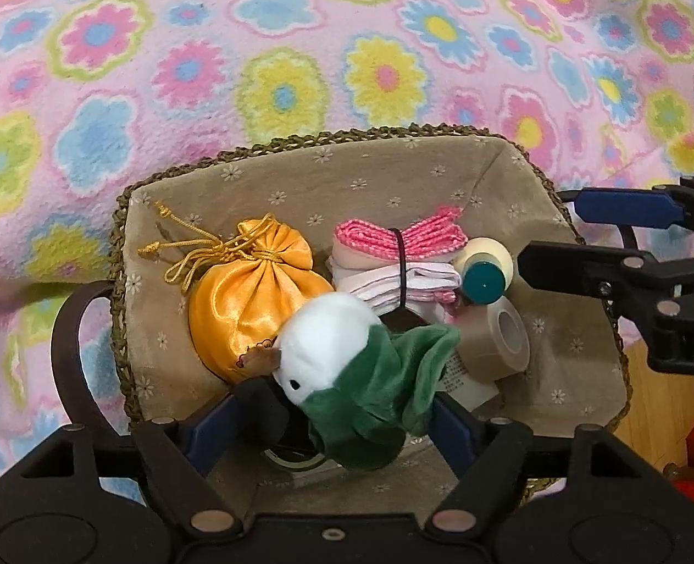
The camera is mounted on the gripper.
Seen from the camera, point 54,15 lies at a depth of 175 millimeters.
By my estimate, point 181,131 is 181 millimeters from the camera.
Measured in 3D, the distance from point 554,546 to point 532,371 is 198 millimeters.
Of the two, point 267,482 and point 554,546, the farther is point 267,482.
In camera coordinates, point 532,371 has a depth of 227 millimeters.
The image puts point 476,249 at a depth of 231 millimeters.
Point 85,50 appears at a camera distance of 175 millimeters.
